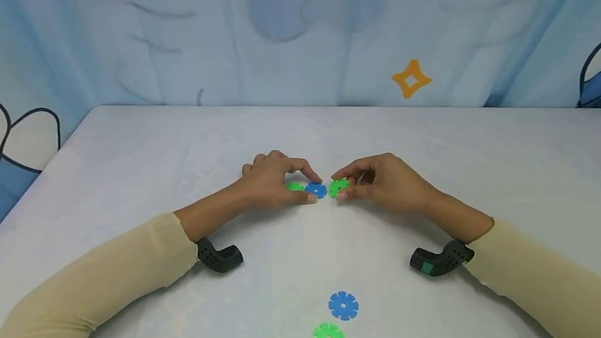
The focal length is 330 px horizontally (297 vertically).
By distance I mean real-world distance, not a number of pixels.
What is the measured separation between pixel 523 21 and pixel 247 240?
1.808ft

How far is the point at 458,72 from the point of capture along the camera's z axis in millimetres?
583

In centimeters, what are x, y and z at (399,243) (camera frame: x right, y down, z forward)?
(12.7, 10.7, 45.0)

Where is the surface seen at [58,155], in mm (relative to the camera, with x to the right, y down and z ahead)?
(-424, -25, 537)

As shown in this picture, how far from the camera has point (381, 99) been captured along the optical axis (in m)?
0.641

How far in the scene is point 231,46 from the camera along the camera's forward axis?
537mm

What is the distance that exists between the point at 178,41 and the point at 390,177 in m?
0.422

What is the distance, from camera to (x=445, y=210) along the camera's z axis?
1.293 feet

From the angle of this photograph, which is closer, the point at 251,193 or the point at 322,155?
the point at 251,193

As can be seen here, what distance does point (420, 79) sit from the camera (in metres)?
0.587

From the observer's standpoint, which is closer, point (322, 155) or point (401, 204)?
point (401, 204)

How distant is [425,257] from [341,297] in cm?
11.0

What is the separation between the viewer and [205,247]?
0.388m

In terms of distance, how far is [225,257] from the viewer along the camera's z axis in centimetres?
39.8

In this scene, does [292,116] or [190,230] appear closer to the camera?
[190,230]

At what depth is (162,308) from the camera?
15.01 inches

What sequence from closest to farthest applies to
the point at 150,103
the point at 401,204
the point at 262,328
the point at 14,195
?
1. the point at 262,328
2. the point at 401,204
3. the point at 14,195
4. the point at 150,103

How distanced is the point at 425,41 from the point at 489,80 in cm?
16.7

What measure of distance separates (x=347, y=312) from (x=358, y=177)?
0.660 ft

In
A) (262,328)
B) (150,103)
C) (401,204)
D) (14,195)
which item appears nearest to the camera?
(262,328)

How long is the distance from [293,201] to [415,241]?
0.553 feet

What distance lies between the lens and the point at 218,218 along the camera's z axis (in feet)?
1.291

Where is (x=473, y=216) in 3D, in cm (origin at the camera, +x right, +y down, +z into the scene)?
(18.9, 5.7, 38.4)
